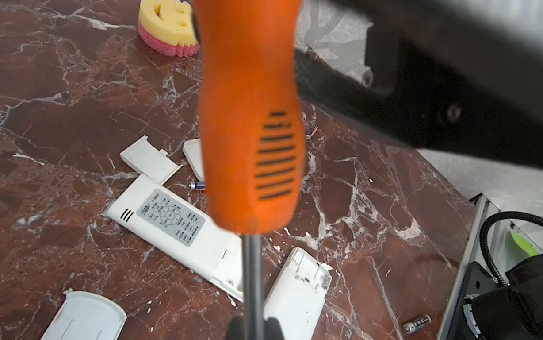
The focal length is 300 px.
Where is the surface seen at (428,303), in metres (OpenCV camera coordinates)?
(0.207, 0.166, 0.406)

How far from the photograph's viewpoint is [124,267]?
26.6cm

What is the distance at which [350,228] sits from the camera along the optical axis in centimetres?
42.2

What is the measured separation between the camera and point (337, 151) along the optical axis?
51.3 centimetres

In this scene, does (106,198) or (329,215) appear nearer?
(106,198)

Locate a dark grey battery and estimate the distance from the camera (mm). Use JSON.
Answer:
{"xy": [416, 322], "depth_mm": 368}

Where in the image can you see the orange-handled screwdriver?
(250, 109)

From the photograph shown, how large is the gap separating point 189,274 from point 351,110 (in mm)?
252

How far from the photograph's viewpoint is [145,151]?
34.0cm

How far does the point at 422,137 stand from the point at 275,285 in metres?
0.245

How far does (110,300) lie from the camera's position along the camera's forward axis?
0.793 ft

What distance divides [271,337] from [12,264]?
0.838 ft

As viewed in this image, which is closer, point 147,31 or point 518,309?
point 518,309

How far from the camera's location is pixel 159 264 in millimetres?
280

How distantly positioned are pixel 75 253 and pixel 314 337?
240 millimetres

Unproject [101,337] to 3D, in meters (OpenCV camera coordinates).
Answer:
(-0.133, 0.122, 0.229)

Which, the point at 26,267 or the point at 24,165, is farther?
the point at 24,165

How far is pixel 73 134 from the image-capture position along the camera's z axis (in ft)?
1.034

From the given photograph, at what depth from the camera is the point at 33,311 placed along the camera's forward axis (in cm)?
22.0
